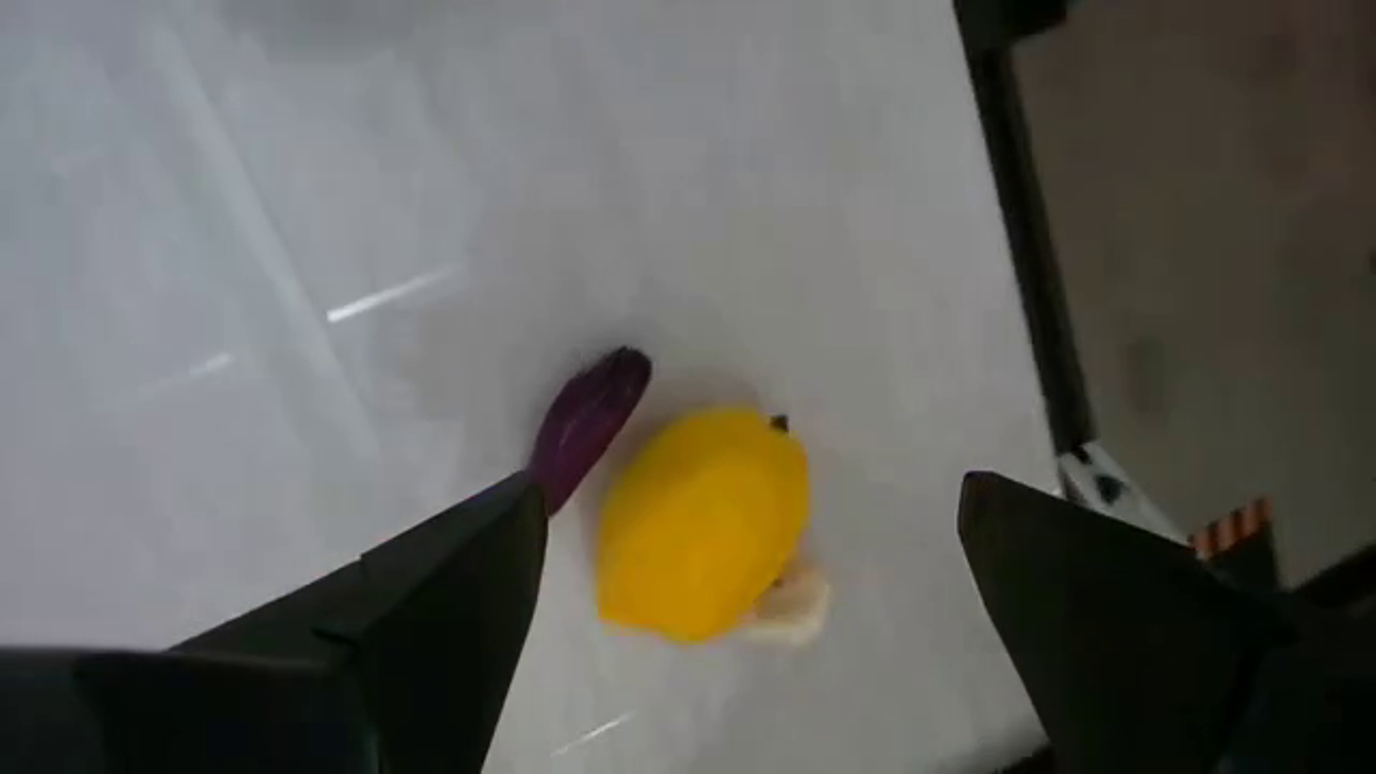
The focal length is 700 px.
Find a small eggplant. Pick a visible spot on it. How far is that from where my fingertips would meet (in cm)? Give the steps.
Where the fingertips would meet: pixel (758, 516), depth: about 11.0 cm
Small eggplant: pixel (598, 396), depth: about 18.3 cm
Forward = object depth - fingertip depth = 18.3 - 11.0 = 7.3 cm
Right of the fingertips: about -3.5 cm
Down from the fingertips: about -1.8 cm
Total distance = sqrt(forward^2 + right^2 + down^2) = sqrt(7.3^2 + (-3.5)^2 + (-1.8)^2) = 8.3 cm
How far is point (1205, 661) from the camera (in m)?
0.06
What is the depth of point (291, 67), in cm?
16.8
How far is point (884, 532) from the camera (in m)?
0.23
